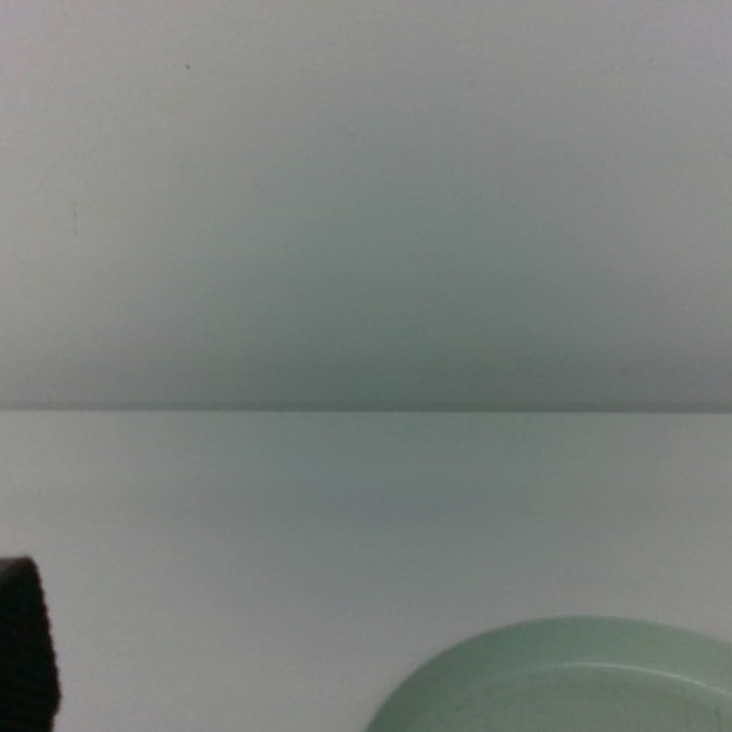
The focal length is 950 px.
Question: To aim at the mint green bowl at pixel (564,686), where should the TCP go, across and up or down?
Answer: right: 6.6 centimetres and down: 18.3 centimetres

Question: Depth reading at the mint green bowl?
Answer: 39.6 centimetres

